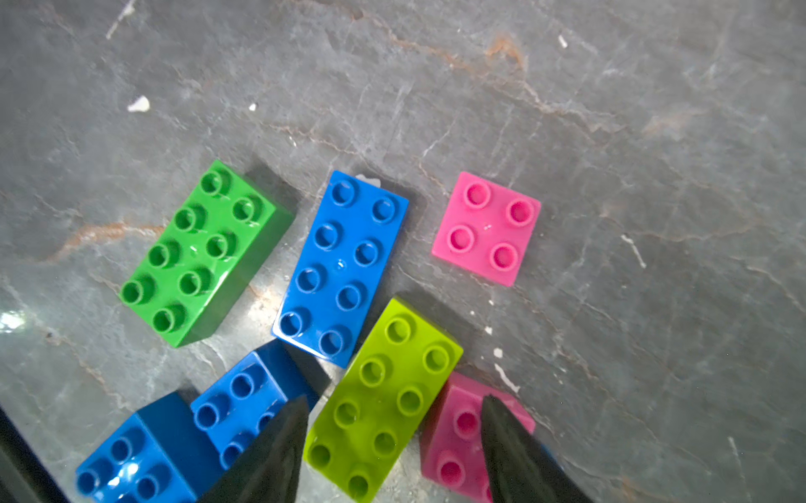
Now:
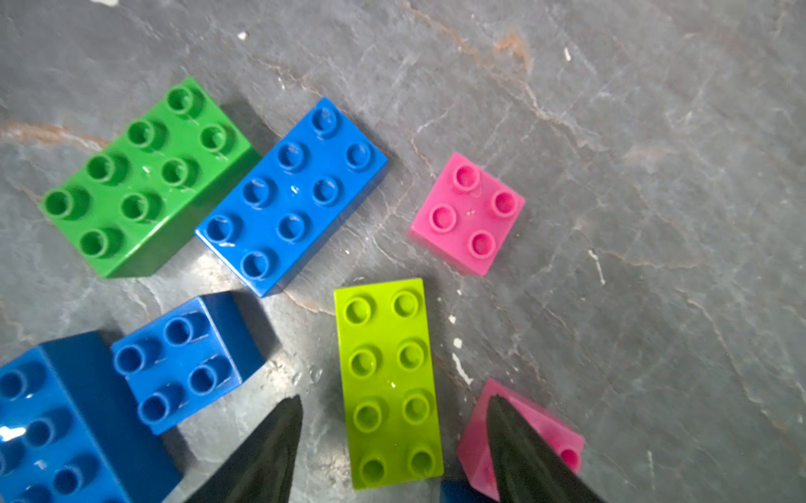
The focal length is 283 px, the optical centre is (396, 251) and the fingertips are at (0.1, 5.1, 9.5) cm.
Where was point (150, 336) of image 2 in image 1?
[219, 392]
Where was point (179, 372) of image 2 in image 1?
[248, 421]
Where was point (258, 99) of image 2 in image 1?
[275, 160]
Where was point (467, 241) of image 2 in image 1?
[488, 256]
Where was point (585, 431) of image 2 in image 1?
[652, 425]
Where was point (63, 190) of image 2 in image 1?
[134, 280]
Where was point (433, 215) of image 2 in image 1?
[451, 237]
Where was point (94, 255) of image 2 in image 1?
[165, 330]
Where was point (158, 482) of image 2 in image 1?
out of view
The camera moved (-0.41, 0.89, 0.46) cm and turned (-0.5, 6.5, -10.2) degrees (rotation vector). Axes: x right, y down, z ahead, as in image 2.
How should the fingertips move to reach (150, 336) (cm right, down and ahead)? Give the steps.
In image 1: (219, 392)
Lens distortion: small, but non-square pixels can throw off triangulation
Depth by eye ≈ 9.2 cm
Right of the camera ≈ -8.0 cm
Down from the camera ≈ 2.6 cm
From the fingertips = (right, down, depth) - fingertips = (-8.0, 2.6, 9.2) - (0.1, 5.1, 9.5) = (-8.1, -2.5, -0.3) cm
Between the fingers? no
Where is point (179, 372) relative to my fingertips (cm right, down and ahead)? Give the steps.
In image 1: (248, 421)
Lens distortion: small, but non-square pixels can throw off triangulation
Depth by eye ≈ 9.2 cm
Right of the camera ≈ -7.1 cm
Down from the camera ≈ 3.7 cm
From the fingertips = (right, down, depth) - fingertips = (-7.1, 3.7, 9.2) - (0.1, 5.1, 9.5) = (-7.2, -1.4, -0.3) cm
Between the fingers? no
